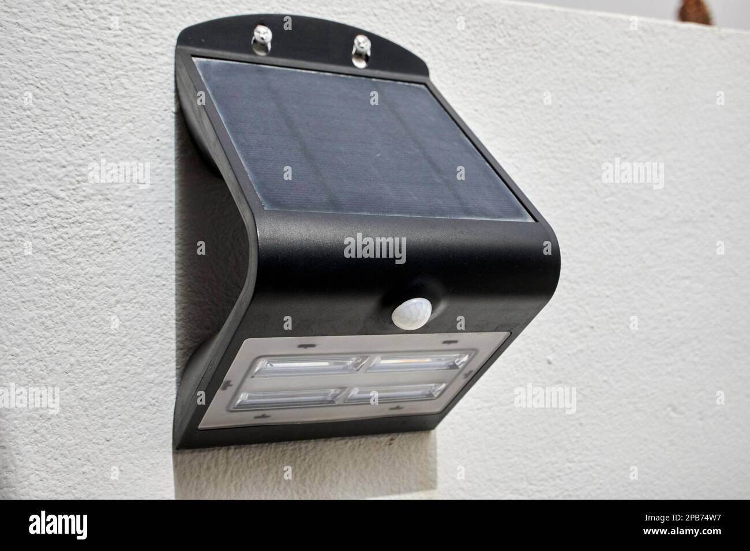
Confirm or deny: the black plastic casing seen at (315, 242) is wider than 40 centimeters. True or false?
false
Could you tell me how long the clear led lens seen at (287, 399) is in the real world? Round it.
It's 5 centimeters long.
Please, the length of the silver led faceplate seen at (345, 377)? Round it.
It's 14 centimeters long.
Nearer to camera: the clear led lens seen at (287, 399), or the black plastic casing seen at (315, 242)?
The black plastic casing is nearer.
